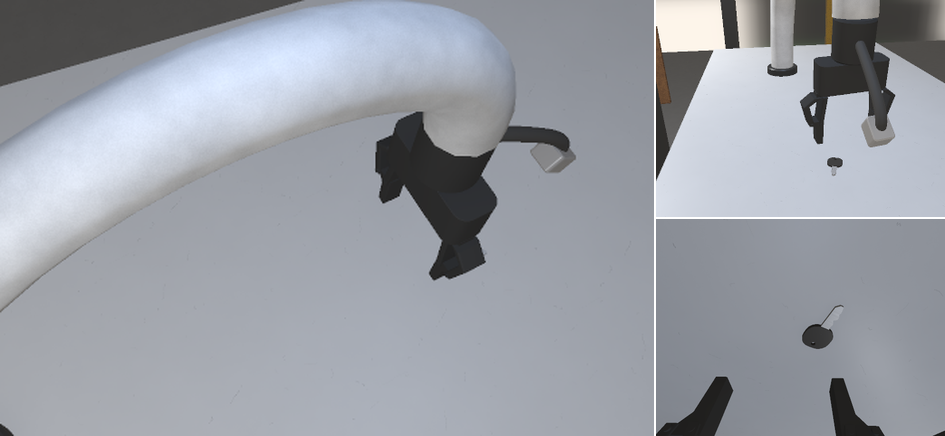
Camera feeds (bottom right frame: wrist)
<question>Could you work out the distance between the key at (821, 331) and the spot at (735, 398)?
A) 67 centimetres B) 34 centimetres C) 17 centimetres</question>
<answer>C)</answer>
<question>What distance is the key at (821, 331) from the camera at?
A) 12 centimetres B) 19 centimetres</question>
<answer>A)</answer>
<question>Give me the range from the camera to the spot at (666, 420).
A) 14 centimetres B) 53 centimetres C) 101 centimetres D) 27 centimetres</question>
<answer>D)</answer>
<question>distance the spot at (923, 235) and the spot at (772, 298)
A) 19 centimetres B) 13 centimetres C) 10 centimetres</question>
<answer>C)</answer>
<question>depth from camera for the spot at (888, 347)
A) 9 centimetres B) 6 centimetres C) 4 centimetres D) 14 centimetres</question>
<answer>D)</answer>
<question>Is the spot at (907, 409) at less than 11 centimetres from the camera?
A) No B) Yes</question>
<answer>A)</answer>
